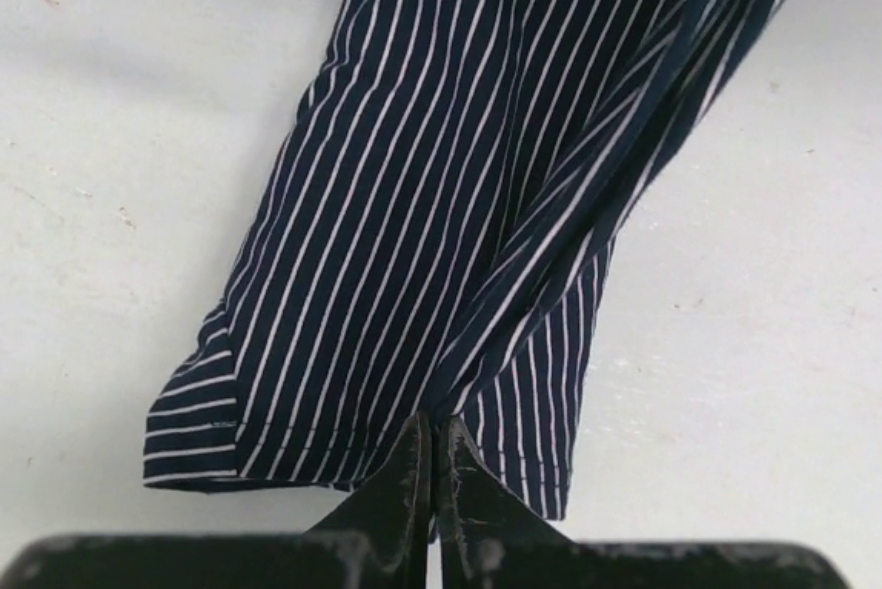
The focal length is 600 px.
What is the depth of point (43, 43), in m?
0.194
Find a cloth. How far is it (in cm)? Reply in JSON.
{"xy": [480, 136], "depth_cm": 19.7}
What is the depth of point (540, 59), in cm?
19.5
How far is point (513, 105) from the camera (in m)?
0.197
